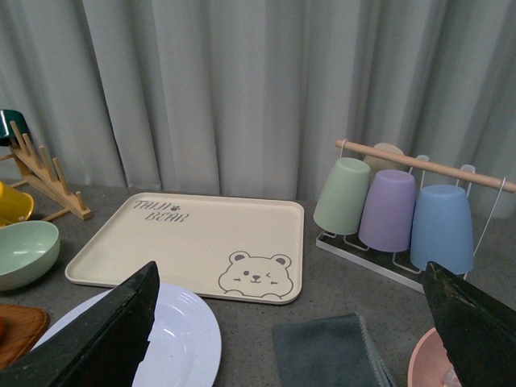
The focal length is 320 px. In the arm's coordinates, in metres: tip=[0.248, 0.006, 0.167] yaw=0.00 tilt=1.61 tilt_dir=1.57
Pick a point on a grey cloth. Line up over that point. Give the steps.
Grey cloth: at (327, 351)
Where the gripper would land: below the picture
Gap right in the picture ≈ 0.067 m
Gap up in the picture ≈ 0.179 m
Picture right, in the arm's axes = (cos(yaw), sin(yaw)) = (cos(0.00), sin(0.00)) = (1.000, 0.000)
Picture up, in the arm's axes = (-sin(yaw), cos(yaw)) = (0.000, 1.000)
Move = gap right × picture right + gap up × picture up = 0.067 × (1.000, 0.000) + 0.179 × (0.000, 1.000) = (0.067, 0.179) m
New position = tip + move = (0.248, 0.006) + (0.067, 0.179) = (0.315, 0.185) m
Distance to move = √(0.067² + 0.179²) = 0.191 m
Lined up to begin with (within 0.02 m)? 0.191 ≥ 0.02, so no
